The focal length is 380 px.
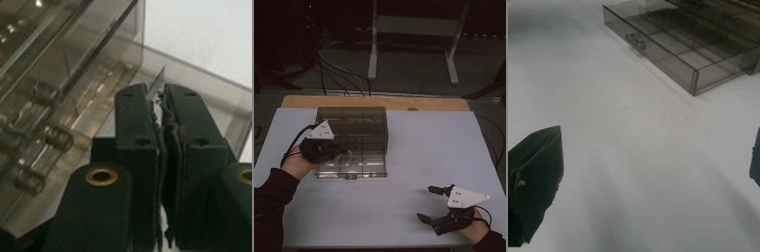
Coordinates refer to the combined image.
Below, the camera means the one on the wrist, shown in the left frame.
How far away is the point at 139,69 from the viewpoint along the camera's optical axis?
27.2 cm

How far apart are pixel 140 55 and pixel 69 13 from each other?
10.4cm

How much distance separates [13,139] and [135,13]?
0.120 meters

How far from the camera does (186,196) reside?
0.080 m

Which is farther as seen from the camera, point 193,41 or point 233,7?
point 233,7

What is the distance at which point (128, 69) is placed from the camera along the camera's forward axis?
0.274 m

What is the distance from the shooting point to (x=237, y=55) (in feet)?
0.937

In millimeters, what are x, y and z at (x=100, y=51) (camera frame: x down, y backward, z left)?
(-40, -203, 14)

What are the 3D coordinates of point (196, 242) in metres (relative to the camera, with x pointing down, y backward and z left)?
(0.025, -0.083, -0.015)

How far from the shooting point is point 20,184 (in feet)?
0.563

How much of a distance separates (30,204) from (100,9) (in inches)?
4.57

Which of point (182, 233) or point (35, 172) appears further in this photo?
point (35, 172)

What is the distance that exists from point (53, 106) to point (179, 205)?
91mm

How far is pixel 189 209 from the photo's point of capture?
0.081 metres

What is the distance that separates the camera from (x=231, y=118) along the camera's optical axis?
254 millimetres

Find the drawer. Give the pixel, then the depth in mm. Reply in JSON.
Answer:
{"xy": [224, 100], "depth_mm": 256}

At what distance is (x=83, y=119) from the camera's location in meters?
0.250

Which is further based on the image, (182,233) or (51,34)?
(51,34)
